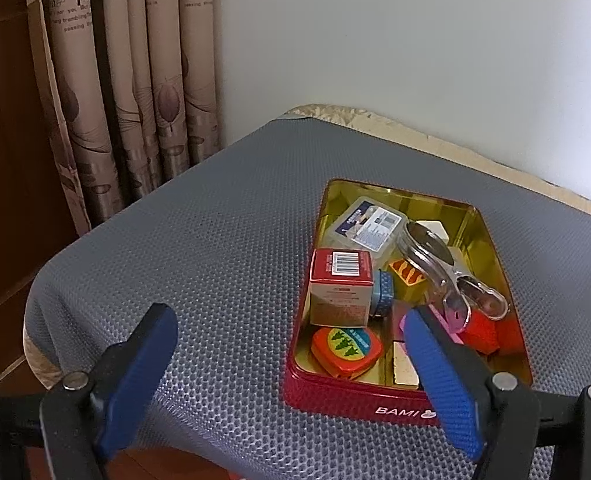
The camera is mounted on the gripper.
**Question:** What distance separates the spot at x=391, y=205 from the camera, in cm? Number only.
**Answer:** 37.0

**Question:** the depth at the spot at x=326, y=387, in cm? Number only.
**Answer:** 20.4

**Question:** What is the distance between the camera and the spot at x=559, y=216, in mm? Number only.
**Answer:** 428

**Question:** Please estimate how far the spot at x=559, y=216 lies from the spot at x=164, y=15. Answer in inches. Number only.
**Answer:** 32.4

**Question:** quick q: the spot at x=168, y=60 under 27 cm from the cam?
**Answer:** nope

